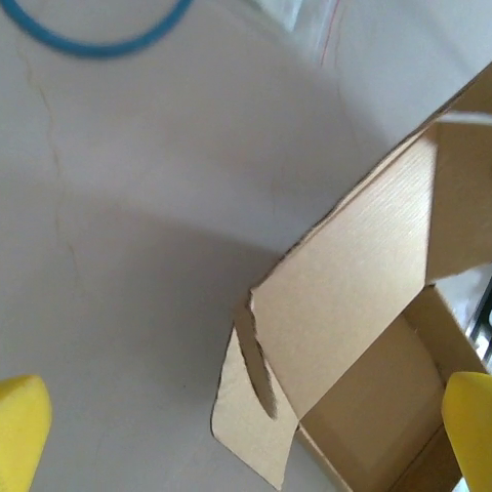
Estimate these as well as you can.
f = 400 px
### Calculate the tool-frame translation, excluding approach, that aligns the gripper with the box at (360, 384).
right 10.4cm, down 19.4cm

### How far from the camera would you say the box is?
35.7cm

